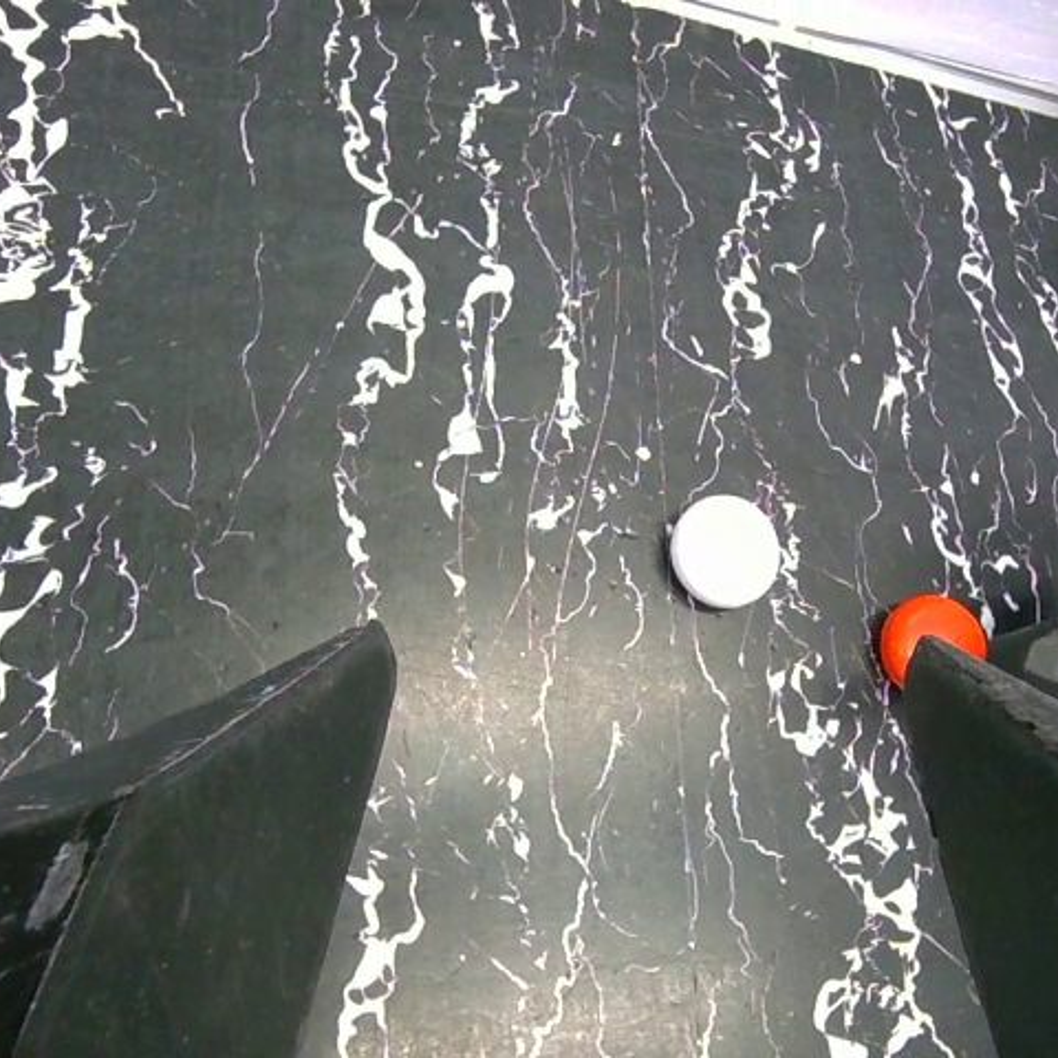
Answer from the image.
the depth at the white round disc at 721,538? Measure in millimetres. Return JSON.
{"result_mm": 372}

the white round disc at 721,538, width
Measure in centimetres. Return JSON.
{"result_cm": 4.9}

